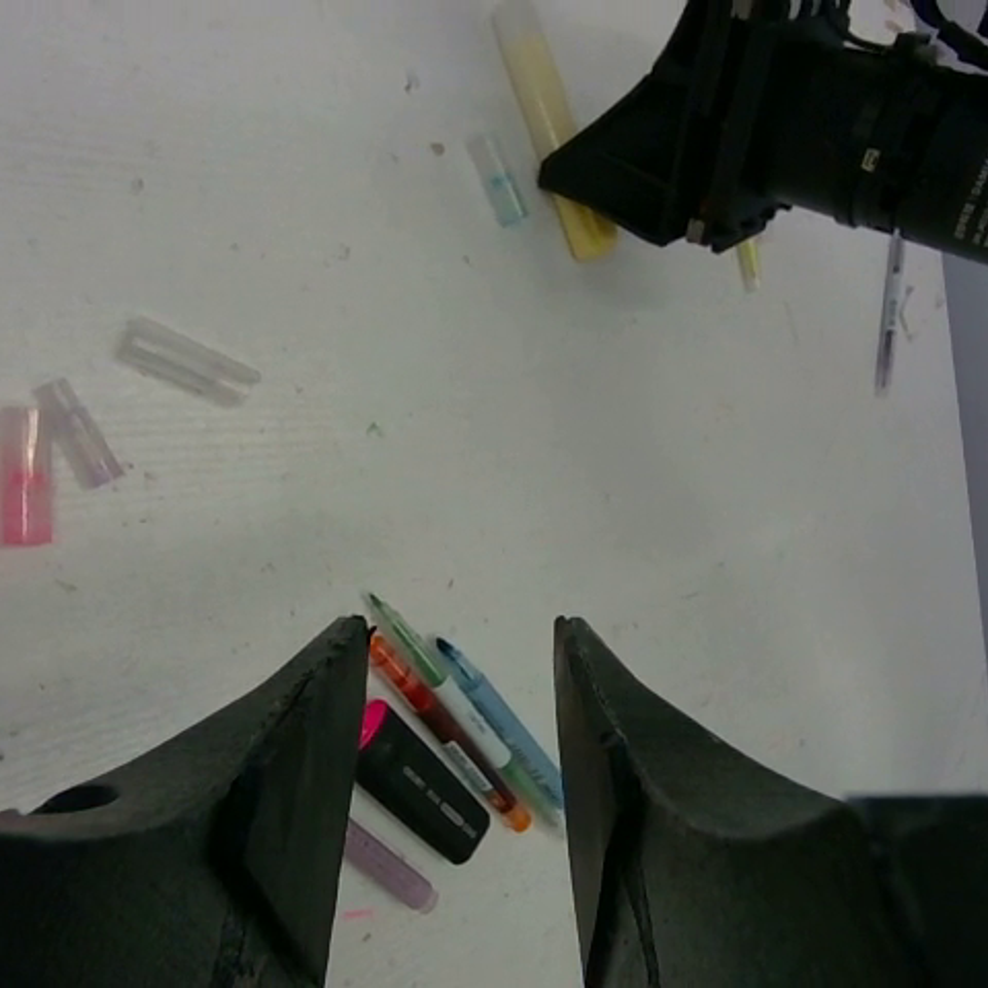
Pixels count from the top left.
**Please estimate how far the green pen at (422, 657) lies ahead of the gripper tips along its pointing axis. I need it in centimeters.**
8.0 centimeters

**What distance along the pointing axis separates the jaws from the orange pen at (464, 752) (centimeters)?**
5.6 centimeters

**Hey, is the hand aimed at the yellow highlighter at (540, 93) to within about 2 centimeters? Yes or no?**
No

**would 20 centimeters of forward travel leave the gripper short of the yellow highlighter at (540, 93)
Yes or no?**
Yes

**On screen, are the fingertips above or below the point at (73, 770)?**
Above

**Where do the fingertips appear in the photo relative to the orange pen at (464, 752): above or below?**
Above

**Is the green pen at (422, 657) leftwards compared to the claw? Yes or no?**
Yes

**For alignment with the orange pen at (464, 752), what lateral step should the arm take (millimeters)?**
Left: 11 millimeters

